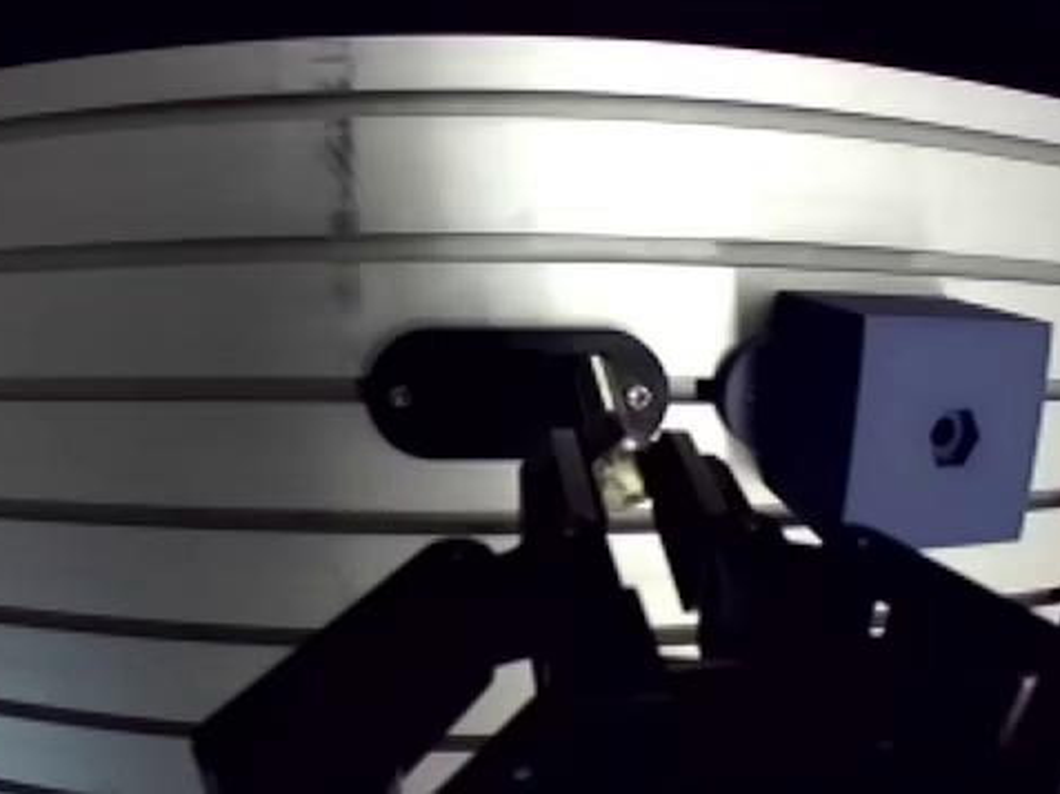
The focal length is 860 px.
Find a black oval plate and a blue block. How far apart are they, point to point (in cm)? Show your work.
Black oval plate: pixel (501, 392), depth ≈ 28.8 cm
Blue block: pixel (910, 414), depth ≈ 23.1 cm
Gap across the image ≈ 12.1 cm
Depth gap = 28.8 − 23.1 = 5.7 cm
Total distance = √(gap across the image² + depth gap²) = √(12.1² + 5.7²) = 13.4 cm
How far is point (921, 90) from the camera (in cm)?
27.8
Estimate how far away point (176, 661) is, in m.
0.322
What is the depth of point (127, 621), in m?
0.324
